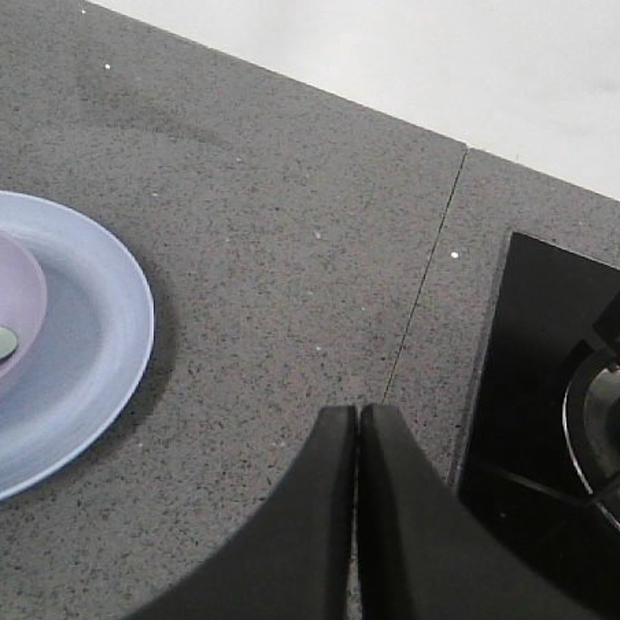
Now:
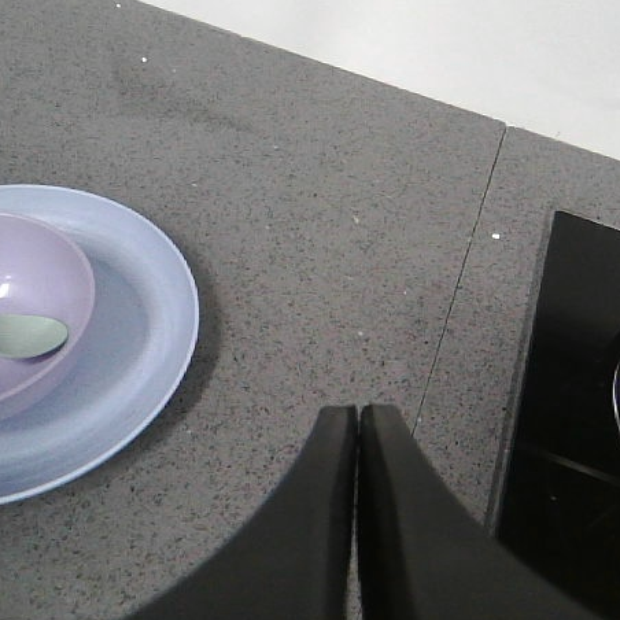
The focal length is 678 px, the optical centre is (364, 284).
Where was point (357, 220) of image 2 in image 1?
[318, 235]
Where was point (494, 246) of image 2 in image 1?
[452, 264]
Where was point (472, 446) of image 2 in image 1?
hidden
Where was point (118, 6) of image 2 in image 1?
[83, 12]
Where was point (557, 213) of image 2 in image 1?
[514, 234]
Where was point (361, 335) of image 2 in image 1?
[318, 350]
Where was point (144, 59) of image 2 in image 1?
[108, 66]
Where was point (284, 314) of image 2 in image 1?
[242, 327]
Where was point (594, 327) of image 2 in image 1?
[547, 346]
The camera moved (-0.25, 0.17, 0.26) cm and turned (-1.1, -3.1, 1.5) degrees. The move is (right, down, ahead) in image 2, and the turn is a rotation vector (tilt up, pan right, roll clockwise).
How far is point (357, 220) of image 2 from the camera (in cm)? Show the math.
Match in image 1: (318, 235)
Lens distortion: small
With the camera's turn undone = (318, 235) rotated by (1.1, 3.1, -1.5) degrees = (353, 223)
Shift in x = 353 − 357 = -4 px, too small to triangulate
Depth ≈ 52.5 cm
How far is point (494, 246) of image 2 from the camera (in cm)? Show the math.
Match in image 1: (452, 264)
Lens distortion: small
With the camera's turn undone = (452, 264) rotated by (1.1, 3.1, -1.5) degrees = (489, 248)
Shift in x = 489 − 494 = -5 px, too small to triangulate
Depth ≈ 53.0 cm
